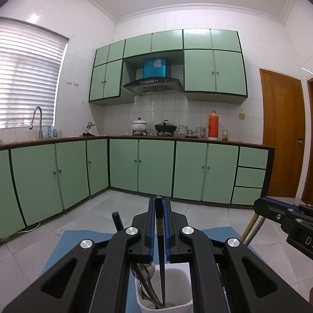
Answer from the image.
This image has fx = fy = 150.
* **real distance the spot at 245,150 to the spot at 141,139:** 1.23 m
* **distance from camera to the spot at 212,242:** 0.07 m
* **the spot at 141,139 observed depth:** 1.81 m
* **the spot at 103,219 camera range:** 1.29 m
* **the spot at 149,137 z-depth:** 1.77 m
* **distance from camera to the spot at 148,98:** 2.26 m
* **d(the spot at 149,137, the spot at 103,219):** 1.06 m
* **the spot at 245,150-the spot at 43,191 closer to camera:** the spot at 43,191
